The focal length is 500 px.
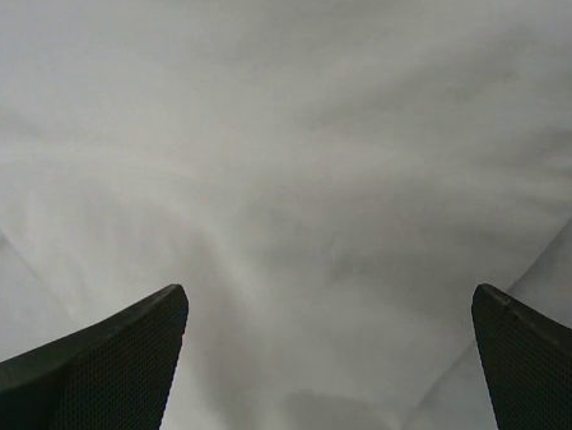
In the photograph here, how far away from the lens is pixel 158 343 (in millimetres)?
128

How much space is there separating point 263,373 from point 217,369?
25 millimetres

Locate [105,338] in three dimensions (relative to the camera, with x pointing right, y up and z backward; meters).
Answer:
(-0.036, -0.025, -0.102)

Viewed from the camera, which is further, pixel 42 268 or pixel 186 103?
pixel 42 268

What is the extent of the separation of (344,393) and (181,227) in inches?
3.83

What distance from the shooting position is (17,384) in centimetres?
7.9

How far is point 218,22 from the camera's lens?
7.05 inches

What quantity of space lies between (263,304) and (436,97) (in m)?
0.108

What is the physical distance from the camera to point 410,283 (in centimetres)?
17.6

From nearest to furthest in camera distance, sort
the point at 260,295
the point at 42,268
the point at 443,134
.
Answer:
the point at 443,134, the point at 260,295, the point at 42,268

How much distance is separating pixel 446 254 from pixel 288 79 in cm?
8.1

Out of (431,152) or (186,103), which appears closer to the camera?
(431,152)

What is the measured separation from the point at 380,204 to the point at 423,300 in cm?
3.8

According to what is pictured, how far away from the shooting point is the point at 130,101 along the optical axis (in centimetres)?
20.7

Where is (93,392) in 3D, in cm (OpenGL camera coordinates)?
(-3.6, -3.3, -9.5)

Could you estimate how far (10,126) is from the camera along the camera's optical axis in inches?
9.50

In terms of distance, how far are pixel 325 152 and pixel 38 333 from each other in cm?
20.5

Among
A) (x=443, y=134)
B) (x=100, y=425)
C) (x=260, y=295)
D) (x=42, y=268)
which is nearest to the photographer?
(x=100, y=425)

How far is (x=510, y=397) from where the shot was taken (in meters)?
0.112

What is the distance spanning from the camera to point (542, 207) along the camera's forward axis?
0.148 metres

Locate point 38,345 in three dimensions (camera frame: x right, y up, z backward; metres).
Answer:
(-0.138, -0.073, -0.290)

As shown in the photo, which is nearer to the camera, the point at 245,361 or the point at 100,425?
the point at 100,425

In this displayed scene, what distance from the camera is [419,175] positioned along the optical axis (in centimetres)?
16.3
